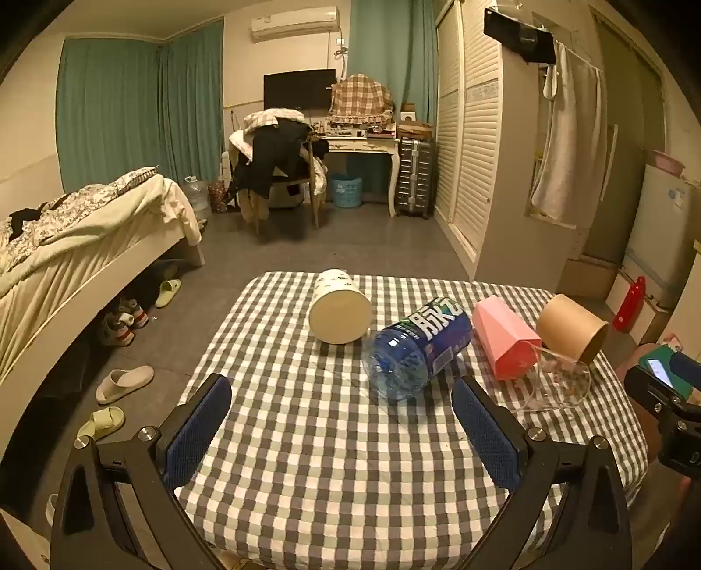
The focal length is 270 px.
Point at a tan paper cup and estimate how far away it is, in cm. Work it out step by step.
Position in the image: (339, 317)
Edge pixels: (311, 301), (371, 314)
Span in pixels = √((371 - 311)² + (314 - 301)²) = 61 px
Physical span ≈ 6.9 cm
Distance from the camera = focal length · physical span / span in pixels = 270 · 6.9 / 61 = 30.5 cm
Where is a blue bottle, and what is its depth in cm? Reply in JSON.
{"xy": [407, 353], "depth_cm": 22.3}
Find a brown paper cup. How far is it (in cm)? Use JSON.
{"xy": [568, 329], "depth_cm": 24.2}
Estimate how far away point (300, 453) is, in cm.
20.3
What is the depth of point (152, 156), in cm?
238.9
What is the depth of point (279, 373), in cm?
27.6
